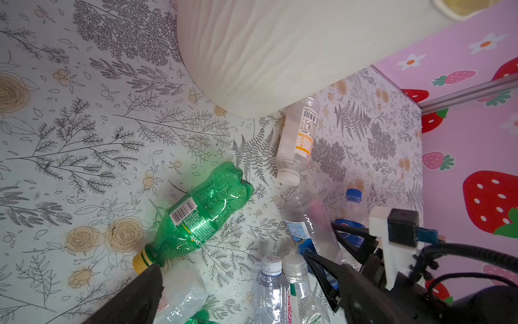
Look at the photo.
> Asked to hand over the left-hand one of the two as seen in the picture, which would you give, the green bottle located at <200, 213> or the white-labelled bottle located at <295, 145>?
the green bottle
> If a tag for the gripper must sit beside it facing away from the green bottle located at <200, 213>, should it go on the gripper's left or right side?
right
